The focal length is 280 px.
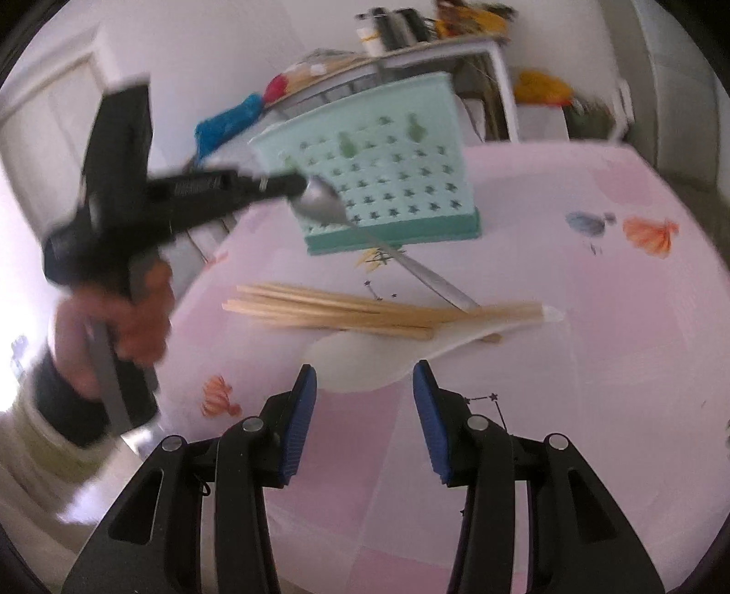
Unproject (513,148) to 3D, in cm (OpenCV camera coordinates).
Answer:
(23.9, -23.9, 36.3)

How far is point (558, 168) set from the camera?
0.28m

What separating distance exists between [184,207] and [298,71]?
121.4 centimetres

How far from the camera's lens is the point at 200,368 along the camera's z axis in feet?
0.76

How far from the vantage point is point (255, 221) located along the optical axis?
472 mm

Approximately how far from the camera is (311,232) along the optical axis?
28.6 cm

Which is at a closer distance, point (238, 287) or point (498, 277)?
point (498, 277)

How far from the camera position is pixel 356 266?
26.4 centimetres

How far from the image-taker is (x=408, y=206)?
24.0cm

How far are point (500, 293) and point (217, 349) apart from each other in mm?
254

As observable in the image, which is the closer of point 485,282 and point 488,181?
point 485,282

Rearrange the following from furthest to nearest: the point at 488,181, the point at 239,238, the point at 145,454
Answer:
the point at 239,238 → the point at 488,181 → the point at 145,454

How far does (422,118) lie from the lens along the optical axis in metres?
0.18

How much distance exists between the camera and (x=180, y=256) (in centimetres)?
161.2

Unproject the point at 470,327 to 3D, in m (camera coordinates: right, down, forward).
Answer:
(0.066, 0.019, 0.168)

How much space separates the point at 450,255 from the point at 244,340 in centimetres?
19.8

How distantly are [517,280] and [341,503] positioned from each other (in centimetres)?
18.4

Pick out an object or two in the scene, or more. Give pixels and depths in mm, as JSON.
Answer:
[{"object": "white rice paddle", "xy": [366, 357], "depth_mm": 184}, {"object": "pink tablecloth", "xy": [595, 366], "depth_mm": 118}, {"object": "metal spoon", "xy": [322, 208], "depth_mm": 199}]
